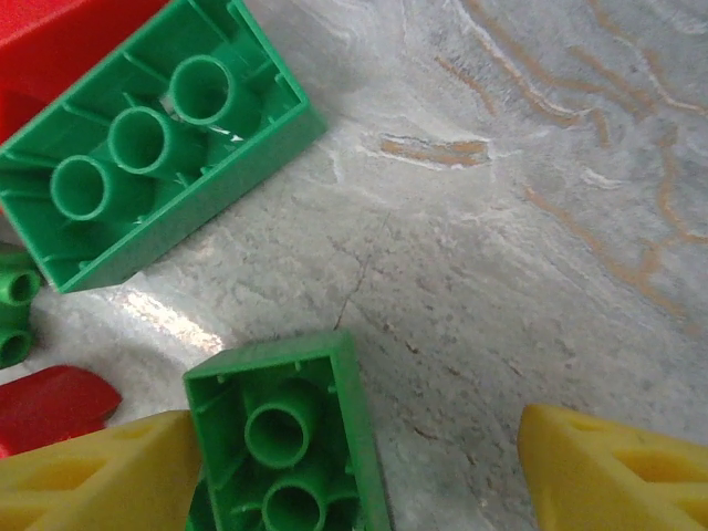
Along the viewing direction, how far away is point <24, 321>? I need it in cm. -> Approximately 11.3 cm
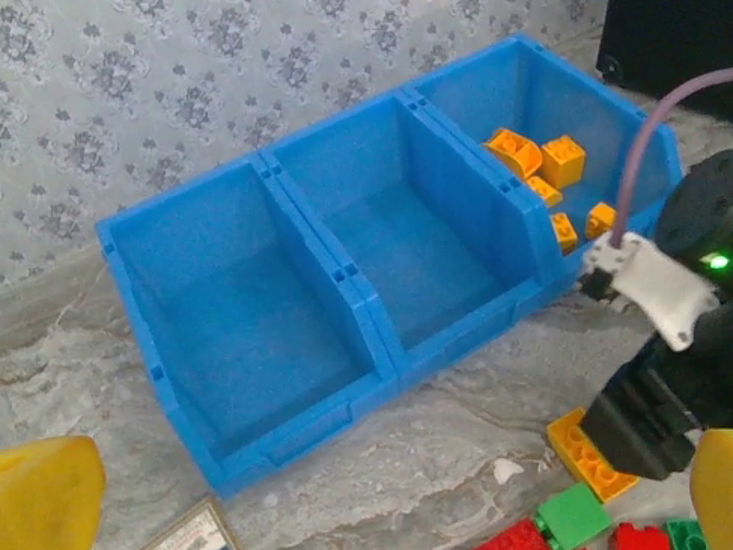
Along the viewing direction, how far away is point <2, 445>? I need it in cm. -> Approximately 51.8 cm
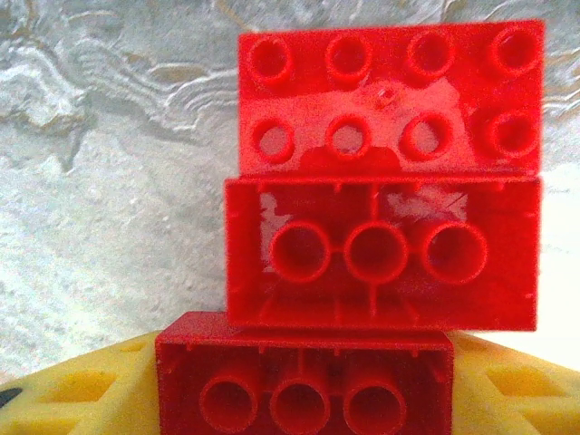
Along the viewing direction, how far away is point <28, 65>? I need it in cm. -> Approximately 10.2 cm
